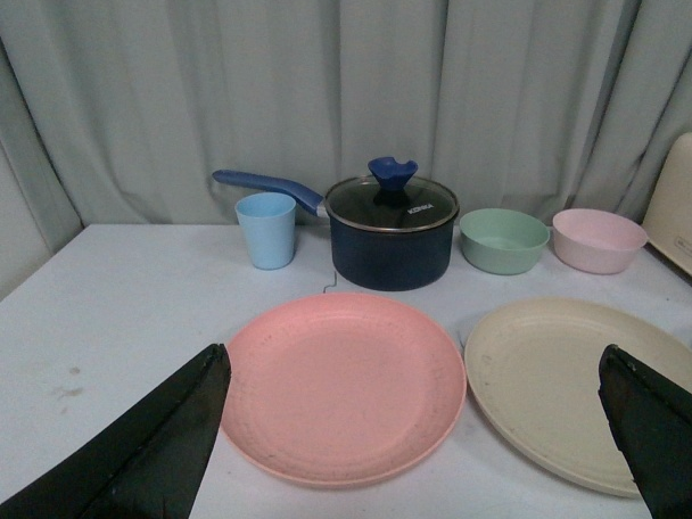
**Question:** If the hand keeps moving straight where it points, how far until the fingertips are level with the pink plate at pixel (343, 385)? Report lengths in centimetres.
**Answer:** 23.1cm.

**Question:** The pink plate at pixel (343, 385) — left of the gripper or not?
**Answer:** Yep.

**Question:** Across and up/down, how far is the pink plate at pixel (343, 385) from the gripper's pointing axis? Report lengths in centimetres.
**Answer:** Left: 2.8cm and down: 25.3cm.

